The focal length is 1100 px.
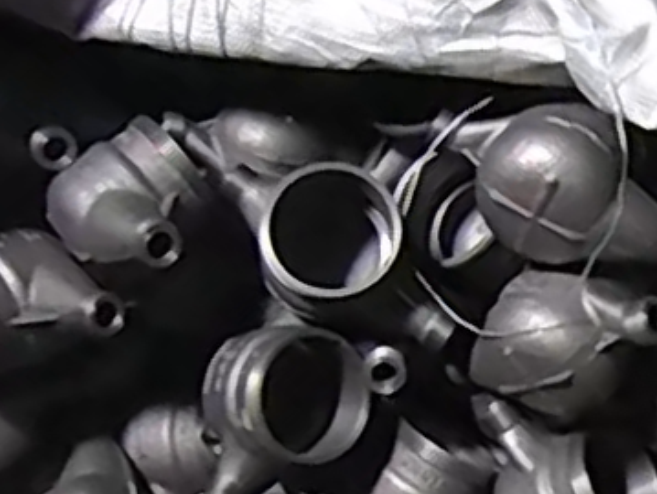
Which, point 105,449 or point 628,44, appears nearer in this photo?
point 628,44

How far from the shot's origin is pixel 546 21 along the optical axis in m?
0.558

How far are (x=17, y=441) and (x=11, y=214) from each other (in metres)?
0.152

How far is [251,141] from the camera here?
0.694 metres

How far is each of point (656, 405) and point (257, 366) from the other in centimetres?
23.8

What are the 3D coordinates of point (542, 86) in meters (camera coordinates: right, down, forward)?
(0.116, -0.087, 0.589)

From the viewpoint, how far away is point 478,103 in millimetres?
607

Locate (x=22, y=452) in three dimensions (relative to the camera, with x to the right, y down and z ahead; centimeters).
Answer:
(-19.6, 13.3, 71.6)

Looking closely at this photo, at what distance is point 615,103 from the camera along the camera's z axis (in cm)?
53.6

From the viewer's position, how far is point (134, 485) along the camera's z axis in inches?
27.60

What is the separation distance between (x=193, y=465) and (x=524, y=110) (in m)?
0.320

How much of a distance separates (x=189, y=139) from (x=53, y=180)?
0.310ft

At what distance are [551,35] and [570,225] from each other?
0.100 metres

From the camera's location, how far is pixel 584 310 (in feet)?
1.940

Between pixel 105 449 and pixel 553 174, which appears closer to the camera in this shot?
pixel 553 174

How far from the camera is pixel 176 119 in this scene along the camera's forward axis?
2.273 feet

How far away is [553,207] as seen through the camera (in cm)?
57.2

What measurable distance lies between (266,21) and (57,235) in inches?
7.05

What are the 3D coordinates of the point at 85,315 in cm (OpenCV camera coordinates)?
(-13.5, 3.8, 61.9)

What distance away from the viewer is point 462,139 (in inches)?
23.72
